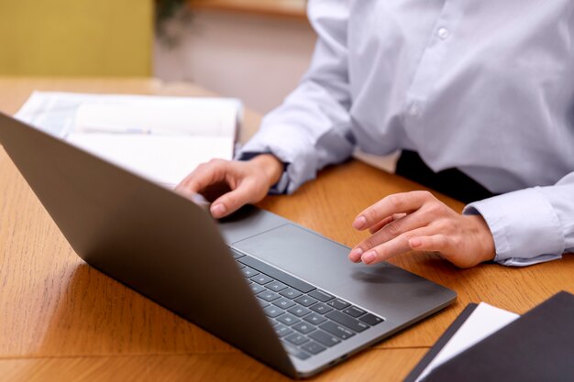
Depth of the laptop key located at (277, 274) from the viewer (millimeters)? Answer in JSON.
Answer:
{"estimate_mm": 1237}
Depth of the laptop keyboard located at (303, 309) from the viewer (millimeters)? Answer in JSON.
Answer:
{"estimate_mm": 1162}
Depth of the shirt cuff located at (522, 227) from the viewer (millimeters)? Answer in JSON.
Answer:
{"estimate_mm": 1330}
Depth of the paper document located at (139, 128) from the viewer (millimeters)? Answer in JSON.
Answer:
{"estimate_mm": 1692}
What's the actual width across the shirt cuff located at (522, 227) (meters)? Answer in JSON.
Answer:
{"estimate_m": 0.107}
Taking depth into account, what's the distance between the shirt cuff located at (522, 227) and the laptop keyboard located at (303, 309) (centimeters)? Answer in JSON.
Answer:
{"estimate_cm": 30.5}
